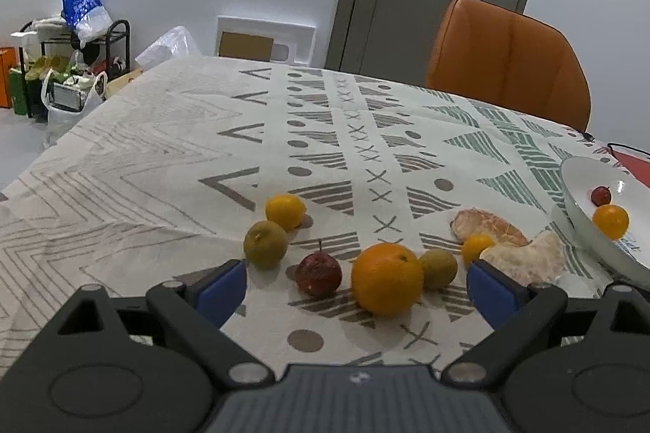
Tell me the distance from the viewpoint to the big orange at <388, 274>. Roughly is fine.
roughly 19 cm
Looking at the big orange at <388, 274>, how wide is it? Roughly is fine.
roughly 4 cm
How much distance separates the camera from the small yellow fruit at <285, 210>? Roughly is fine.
roughly 24 cm
